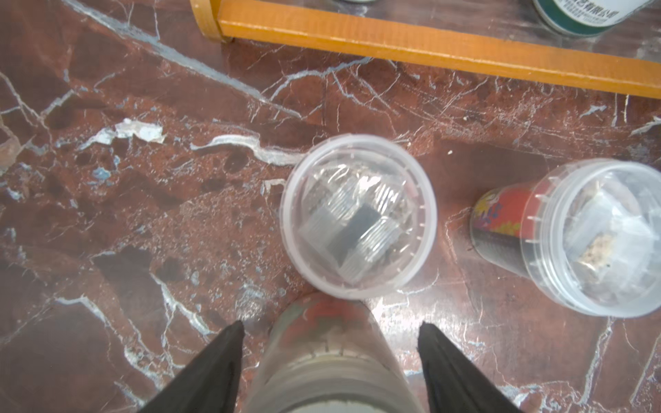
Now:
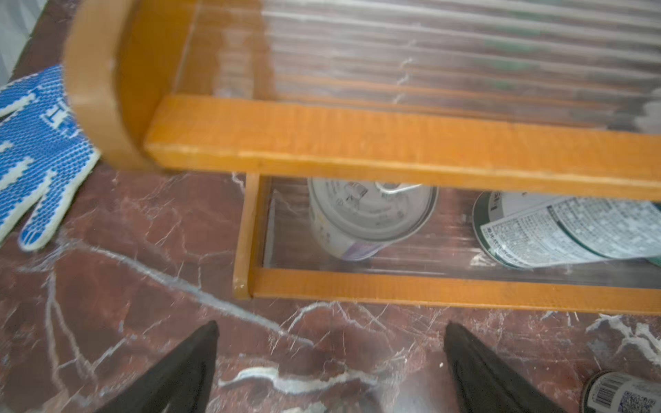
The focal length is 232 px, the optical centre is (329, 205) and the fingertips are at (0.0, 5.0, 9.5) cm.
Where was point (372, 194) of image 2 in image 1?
out of view
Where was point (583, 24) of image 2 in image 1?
out of view
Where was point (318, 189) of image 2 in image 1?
out of view
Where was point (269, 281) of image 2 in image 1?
[242, 10]
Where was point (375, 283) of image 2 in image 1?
[383, 28]
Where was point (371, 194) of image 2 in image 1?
out of view
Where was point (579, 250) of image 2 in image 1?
out of view
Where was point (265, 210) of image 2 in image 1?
out of view
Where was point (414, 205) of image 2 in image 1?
out of view
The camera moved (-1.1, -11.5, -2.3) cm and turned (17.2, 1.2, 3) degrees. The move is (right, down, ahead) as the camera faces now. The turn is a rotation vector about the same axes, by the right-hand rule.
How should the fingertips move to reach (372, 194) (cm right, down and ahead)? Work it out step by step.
In image 1: out of view, so can't triangulate
Depth ≈ 13.0 cm
Right of the camera = (x - centre x) × depth / focal length = (372 - 329) × 13.0 / 232 = 2.4 cm
Down from the camera = (y - centre y) × depth / focal length = (194 - 205) × 13.0 / 232 = -0.6 cm
From the fingertips = (right, down, depth) - fingertips = (2.4, -0.6, 13.0) - (0.0, 5.0, 9.5) = (2.4, -5.6, 3.5) cm
Between the fingers? no
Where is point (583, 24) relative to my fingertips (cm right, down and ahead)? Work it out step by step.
In image 1: out of view, so can't triangulate
Depth ≈ 10.0 cm
Right of the camera ≈ 11.0 cm
Down from the camera ≈ -7.3 cm
From the fingertips = (right, down, depth) - fingertips = (11.0, -7.3, 10.0) - (0.0, 5.0, 9.5) = (11.0, -12.3, 0.5) cm
Between the fingers? no
